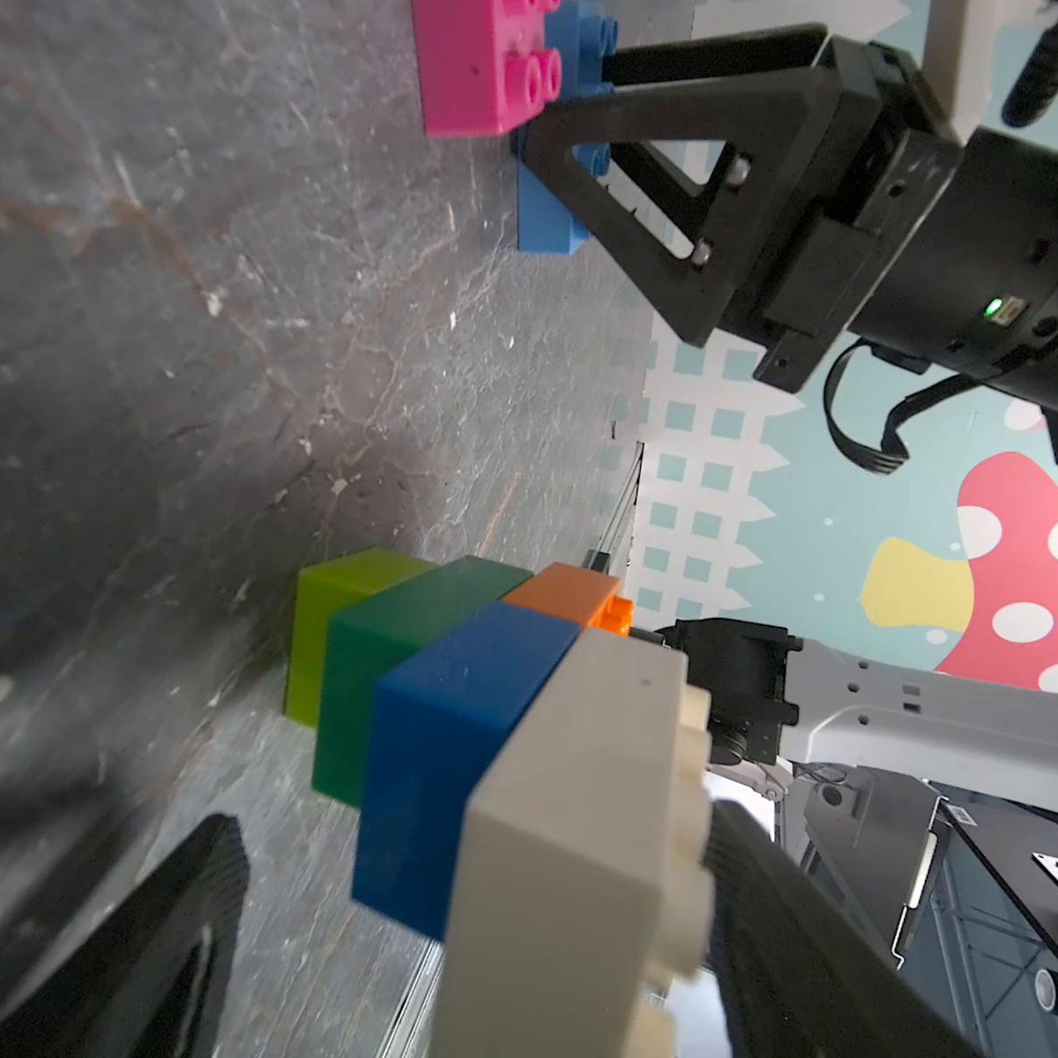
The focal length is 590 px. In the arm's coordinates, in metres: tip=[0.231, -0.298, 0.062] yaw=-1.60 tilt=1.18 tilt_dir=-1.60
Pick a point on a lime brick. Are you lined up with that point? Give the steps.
Lime brick: at (353, 578)
Where the gripper would land if lowered vertically: (223, 751)
Gap right in the picture ≈ 0.032 m
Gap up in the picture ≈ 0.020 m
Picture right, in the arm's axes = (cos(yaw), sin(yaw)) = (cos(-1.60), sin(-1.60)) = (-0.029, -1.000)
Picture up, in the arm's axes = (-sin(yaw), cos(yaw)) = (1.000, -0.029)
Move = gap right × picture right + gap up × picture up = 0.032 × (-0.029, -1.000) + 0.020 × (1.000, -0.029) = (0.019, -0.033) m
New position = tip + move = (0.231, -0.298) + (0.019, -0.033) = (0.250, -0.331) m
Distance to move = √(0.019² + (-0.033)²) = 0.038 m
Lined up (within 0.02 m)? 0.038 ≥ 0.02, so no
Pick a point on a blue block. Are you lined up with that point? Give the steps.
Blue block: at (452, 699)
Where the gripper would land if lowered vertically: (223, 751)
Gap right in the picture ≈ 0.001 m
Gap up in the picture ≈ 0.028 m
Picture right, in the arm's axes = (cos(yaw), sin(yaw)) = (cos(-1.60), sin(-1.60)) = (-0.029, -1.000)
Picture up, in the arm's axes = (-sin(yaw), cos(yaw)) = (1.000, -0.029)
Move = gap right × picture right + gap up × picture up = 0.001 × (-0.029, -1.000) + 0.028 × (1.000, -0.029) = (0.028, -0.002) m
New position = tip + move = (0.231, -0.298) + (0.028, -0.002) = (0.259, -0.300) m
Distance to move = √(0.028² + (-0.002)²) = 0.028 m
Lined up (within 0.02 m)? 0.028 ≥ 0.02, so no
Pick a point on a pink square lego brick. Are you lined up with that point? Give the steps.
Pink square lego brick: at (488, 63)
Where the gripper would land if lowered vertically: (223, 751)
Gap right in the picture ≈ 0.087 m
Gap up in the picture ≈ 0.111 m
Picture right, in the arm's axes = (cos(yaw), sin(yaw)) = (cos(-1.60), sin(-1.60)) = (-0.029, -1.000)
Picture up, in the arm's axes = (-sin(yaw), cos(yaw)) = (1.000, -0.029)
Move = gap right × picture right + gap up × picture up = 0.087 × (-0.029, -1.000) + 0.111 × (1.000, -0.029) = (0.108, -0.090) m
New position = tip + move = (0.231, -0.298) + (0.108, -0.090) = (0.339, -0.388) m
Distance to move = √(0.108² + (-0.090)²) = 0.141 m
Lined up (within 0.02 m)? 0.141 ≥ 0.02, so no
